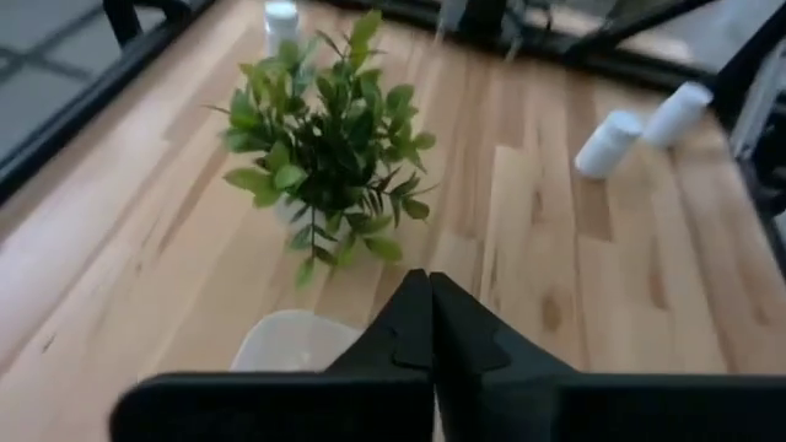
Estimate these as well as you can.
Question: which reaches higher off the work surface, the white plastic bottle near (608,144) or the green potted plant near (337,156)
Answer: green potted plant

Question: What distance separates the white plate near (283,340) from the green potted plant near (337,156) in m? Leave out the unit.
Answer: 0.127

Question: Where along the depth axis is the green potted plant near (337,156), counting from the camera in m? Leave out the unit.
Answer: 0.272

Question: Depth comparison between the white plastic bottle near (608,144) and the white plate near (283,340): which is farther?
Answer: white plastic bottle

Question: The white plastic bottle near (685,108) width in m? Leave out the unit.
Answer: 0.044

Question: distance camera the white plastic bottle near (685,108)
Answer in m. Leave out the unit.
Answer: 0.464

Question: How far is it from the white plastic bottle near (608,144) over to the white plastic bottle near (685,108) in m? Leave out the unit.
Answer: 0.139

